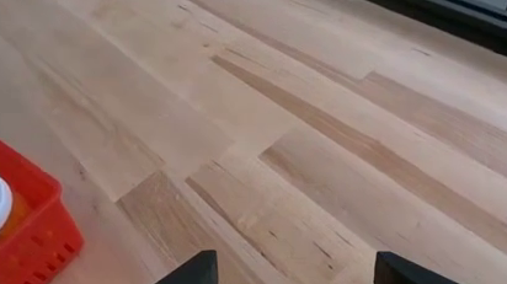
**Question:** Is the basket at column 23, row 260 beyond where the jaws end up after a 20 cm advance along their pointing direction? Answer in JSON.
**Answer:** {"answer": false}

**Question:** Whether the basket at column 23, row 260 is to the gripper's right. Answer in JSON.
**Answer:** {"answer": false}

